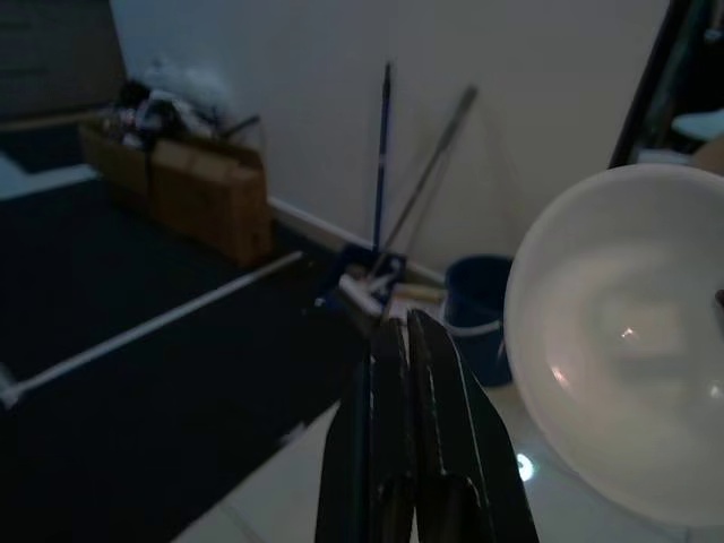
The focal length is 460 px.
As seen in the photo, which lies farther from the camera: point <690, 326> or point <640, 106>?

Point <640, 106>

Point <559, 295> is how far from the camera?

About 17.2 centimetres

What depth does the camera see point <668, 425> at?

About 15.5 centimetres

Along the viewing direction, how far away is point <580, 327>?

About 17.2 centimetres

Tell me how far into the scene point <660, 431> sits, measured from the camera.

About 15.4 centimetres

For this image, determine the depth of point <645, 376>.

About 16.5 centimetres

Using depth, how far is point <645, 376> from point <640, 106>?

About 100.1 centimetres

